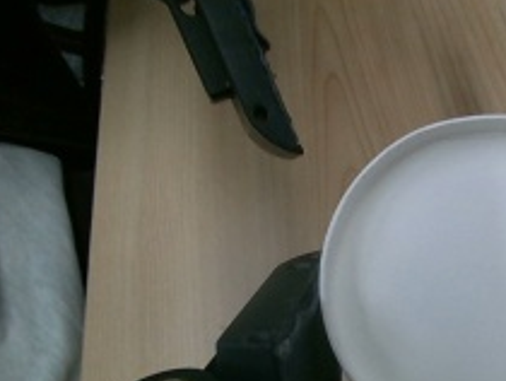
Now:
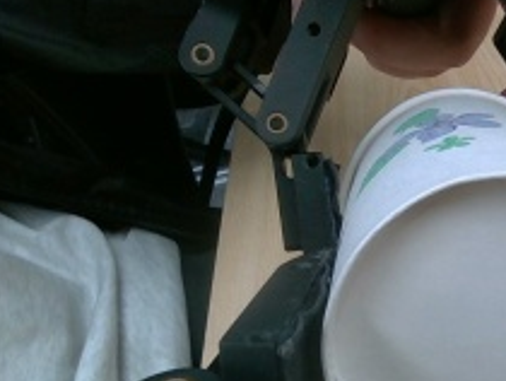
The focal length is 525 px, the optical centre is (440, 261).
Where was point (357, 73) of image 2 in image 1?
out of view
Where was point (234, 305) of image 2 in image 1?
[118, 224]
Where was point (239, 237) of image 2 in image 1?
[119, 147]
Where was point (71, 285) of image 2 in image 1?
out of view
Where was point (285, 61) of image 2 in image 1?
out of view
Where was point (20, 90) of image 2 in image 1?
out of view
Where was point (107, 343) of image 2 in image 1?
out of view
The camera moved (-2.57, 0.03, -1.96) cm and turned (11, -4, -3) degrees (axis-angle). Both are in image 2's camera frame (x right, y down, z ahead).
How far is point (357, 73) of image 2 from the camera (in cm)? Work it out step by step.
Match in image 1: out of view, so can't triangulate
Estimated depth ≈ 36.5 cm
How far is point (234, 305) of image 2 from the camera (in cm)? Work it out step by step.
Match in image 1: (118, 224)
Lens distortion: small
With the camera's turn undone = (118, 224) rotated by (-11, 4, 3) degrees = (166, 309)
Disparity in x = 166 − 234 = -68 px
Pixels from centre = 166 − 440 = -274 px
Depth = (focal length × move right − pixels from centre × move ahead) ÷ disparity = (525 × (-2.57) − (-274) × (-1.96)) ÷ (-68) = (-1349.25 − 537.04) ÷ (-68) = -1886.29 ÷ (-68) = 27.7 cm
